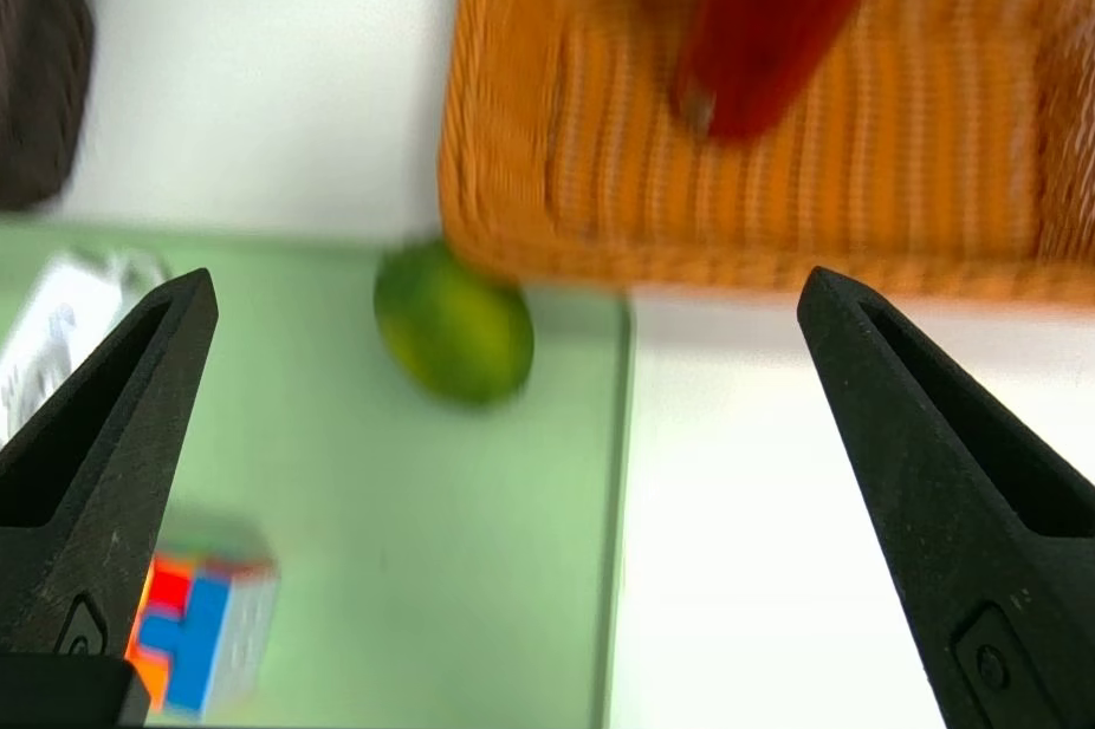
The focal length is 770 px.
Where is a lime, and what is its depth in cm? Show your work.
Pixel: (453, 321)
Opposite edges: (376, 277), (529, 376)
Apparent size = √((529 − 376)² + (376 − 277)²) = 182 px
Actual size ≈ 7.9 cm
Depth = focal length × actual size / apparent size = 770 × 7.9 / 182 = 33.4 cm
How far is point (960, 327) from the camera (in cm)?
34.7
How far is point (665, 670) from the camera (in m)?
0.336
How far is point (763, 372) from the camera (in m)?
0.357
